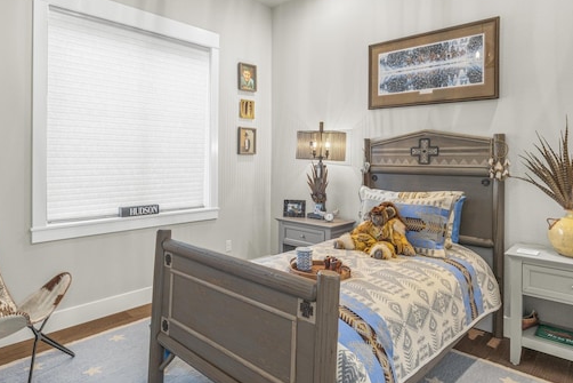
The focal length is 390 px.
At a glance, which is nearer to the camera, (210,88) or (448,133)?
(448,133)

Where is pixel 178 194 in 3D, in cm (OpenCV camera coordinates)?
(-102, 3, 363)

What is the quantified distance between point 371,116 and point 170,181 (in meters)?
1.94

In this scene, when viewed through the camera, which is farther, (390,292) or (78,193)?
(78,193)

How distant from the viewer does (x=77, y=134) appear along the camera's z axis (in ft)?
9.45

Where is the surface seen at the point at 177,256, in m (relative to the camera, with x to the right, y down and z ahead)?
(-0.57, 0.33, 2.00)

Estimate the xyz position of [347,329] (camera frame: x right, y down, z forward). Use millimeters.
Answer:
(240, 549, 1605)

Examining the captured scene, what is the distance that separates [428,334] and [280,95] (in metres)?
3.01

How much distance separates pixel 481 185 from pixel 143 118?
276cm

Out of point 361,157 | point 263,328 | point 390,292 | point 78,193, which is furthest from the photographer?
point 361,157

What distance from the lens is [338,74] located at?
380 cm

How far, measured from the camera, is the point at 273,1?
416 centimetres

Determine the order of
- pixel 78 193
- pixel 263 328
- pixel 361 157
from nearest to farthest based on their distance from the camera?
pixel 263 328 → pixel 78 193 → pixel 361 157

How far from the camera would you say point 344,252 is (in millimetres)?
2724

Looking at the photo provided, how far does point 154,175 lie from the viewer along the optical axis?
3.41 m

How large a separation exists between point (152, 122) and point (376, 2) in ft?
7.47

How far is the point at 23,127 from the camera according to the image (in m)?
2.55

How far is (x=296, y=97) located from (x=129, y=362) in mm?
2913

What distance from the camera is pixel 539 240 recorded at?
279 cm

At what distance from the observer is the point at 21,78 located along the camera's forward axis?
2.51 meters

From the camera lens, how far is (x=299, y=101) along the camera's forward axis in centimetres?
413

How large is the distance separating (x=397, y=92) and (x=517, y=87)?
881 mm

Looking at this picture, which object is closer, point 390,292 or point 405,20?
point 390,292
